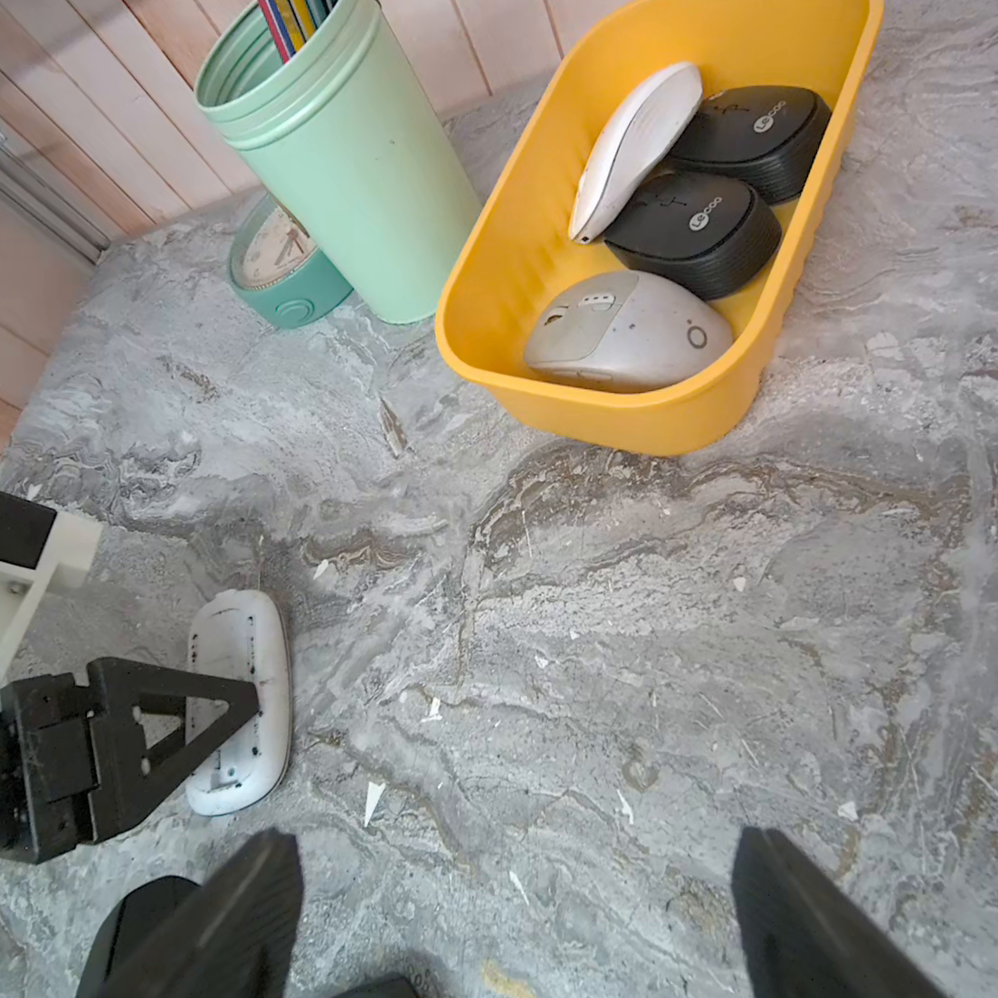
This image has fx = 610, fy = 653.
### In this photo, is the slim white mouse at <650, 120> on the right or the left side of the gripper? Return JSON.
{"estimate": "right"}

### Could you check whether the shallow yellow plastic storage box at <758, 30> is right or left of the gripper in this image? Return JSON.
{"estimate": "right"}

